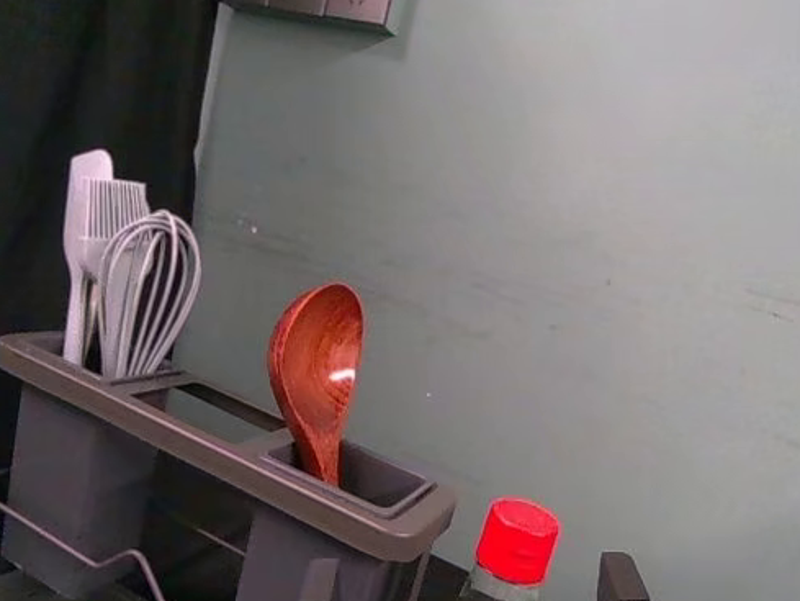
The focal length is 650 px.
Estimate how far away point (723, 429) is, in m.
0.72
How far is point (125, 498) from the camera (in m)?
0.33
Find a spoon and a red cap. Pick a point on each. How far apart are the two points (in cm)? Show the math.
Spoon: at (316, 341), depth ~ 29.1 cm
Red cap: at (519, 534), depth ~ 24.4 cm
Difference in the image plane ~ 11.2 cm
Depth difference = 29.1 - 24.4 = 4.7 cm
Total distance = sqrt(difference in the image plane**2 + depth difference**2) = sqrt(11.2**2 + 4.7**2) = 12.1 cm
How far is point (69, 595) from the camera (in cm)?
32.0
